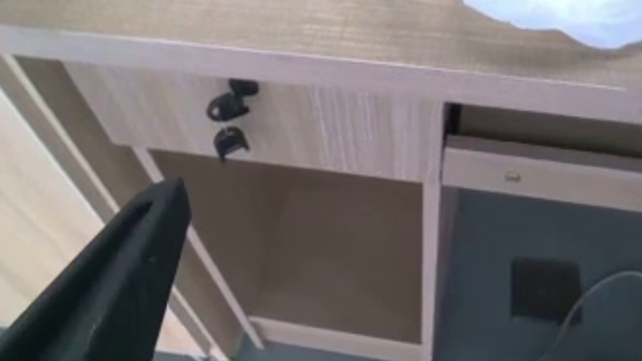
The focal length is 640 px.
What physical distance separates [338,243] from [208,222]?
0.926ft

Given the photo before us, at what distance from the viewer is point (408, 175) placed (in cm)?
51.4

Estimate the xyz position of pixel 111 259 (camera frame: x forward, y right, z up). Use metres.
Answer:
(0.106, -0.033, -0.013)

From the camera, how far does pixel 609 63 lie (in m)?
0.381

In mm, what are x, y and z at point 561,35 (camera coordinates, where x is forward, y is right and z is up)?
(397, 147, 89)

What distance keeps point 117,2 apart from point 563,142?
326 millimetres

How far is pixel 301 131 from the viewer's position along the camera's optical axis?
1.633 feet

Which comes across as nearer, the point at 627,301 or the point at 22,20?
the point at 22,20

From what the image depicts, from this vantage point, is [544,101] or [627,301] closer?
[544,101]

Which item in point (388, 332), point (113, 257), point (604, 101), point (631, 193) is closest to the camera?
point (113, 257)

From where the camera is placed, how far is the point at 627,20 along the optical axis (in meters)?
0.371

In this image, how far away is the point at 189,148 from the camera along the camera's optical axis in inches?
21.89

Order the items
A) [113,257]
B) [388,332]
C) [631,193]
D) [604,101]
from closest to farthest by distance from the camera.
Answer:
[113,257] < [604,101] < [631,193] < [388,332]

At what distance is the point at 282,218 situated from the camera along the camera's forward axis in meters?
1.020

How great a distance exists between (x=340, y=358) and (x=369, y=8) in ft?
2.302

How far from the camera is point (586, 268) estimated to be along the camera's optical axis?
1.046m

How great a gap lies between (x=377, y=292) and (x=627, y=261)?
44.4 cm

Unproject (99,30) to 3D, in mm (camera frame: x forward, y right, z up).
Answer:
(443, -144, 97)

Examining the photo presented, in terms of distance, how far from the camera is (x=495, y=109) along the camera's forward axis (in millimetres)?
445

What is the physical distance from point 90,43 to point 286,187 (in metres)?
0.595

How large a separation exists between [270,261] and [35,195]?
41.3 centimetres

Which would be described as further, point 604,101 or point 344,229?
point 344,229

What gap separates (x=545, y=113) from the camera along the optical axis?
1.301ft
